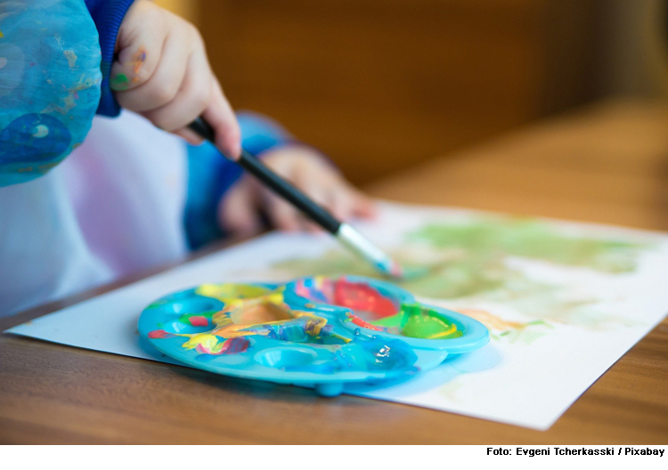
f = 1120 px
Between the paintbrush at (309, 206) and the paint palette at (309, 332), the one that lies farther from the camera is the paintbrush.
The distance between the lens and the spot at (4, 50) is 47.1 centimeters.
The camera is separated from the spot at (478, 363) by 48.3 centimeters.
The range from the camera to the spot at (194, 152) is 81.0 centimeters.
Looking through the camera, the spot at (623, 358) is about 49.4 centimeters away.
